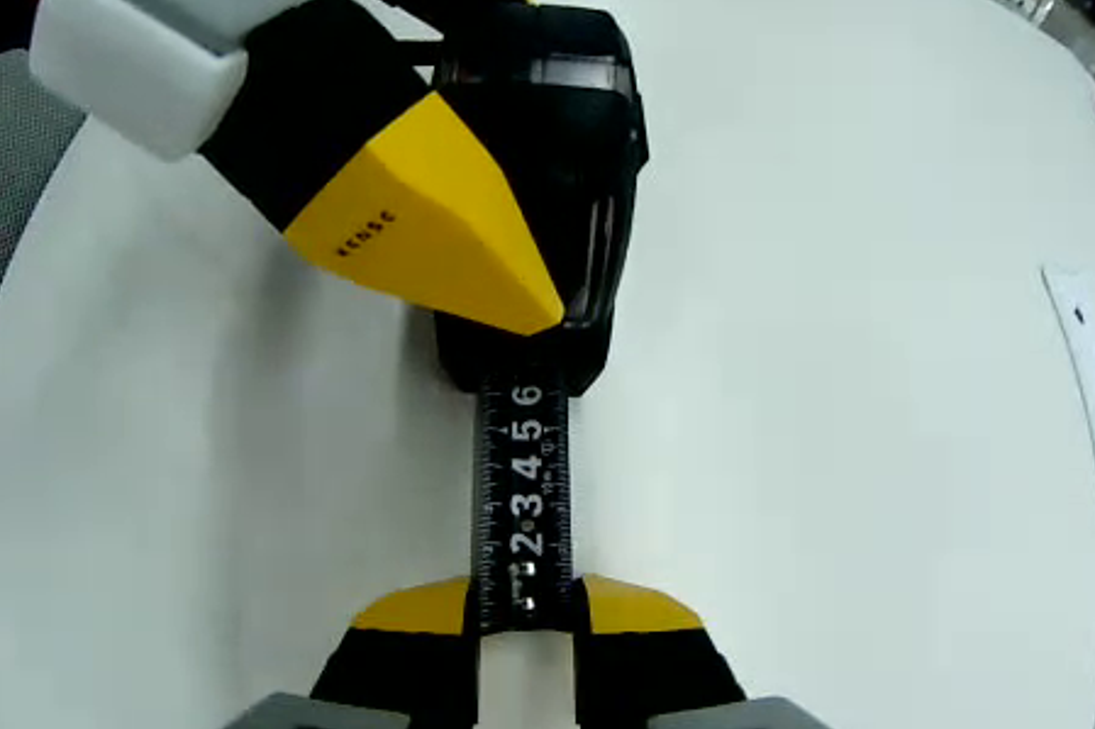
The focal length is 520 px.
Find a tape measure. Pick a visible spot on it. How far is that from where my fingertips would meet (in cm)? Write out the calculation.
Where the fingertips would meet: at (546, 571), depth ~ 12.5 cm
Tape measure: at (525, 576), depth ~ 11.0 cm
Forward = object depth - fingertip depth = 11.0 - 12.5 = -1.5 cm
Right of the fingertips ~ -0.5 cm
Down from the fingertips ~ -0.6 cm
Total distance = sqrt(forward**2 + right**2 + down**2) = sqrt((-1.5)**2 + (-0.5)**2 + (-0.6)**2) = 1.7 cm
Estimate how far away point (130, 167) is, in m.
0.203
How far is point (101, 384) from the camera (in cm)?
15.0
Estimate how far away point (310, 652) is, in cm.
11.5
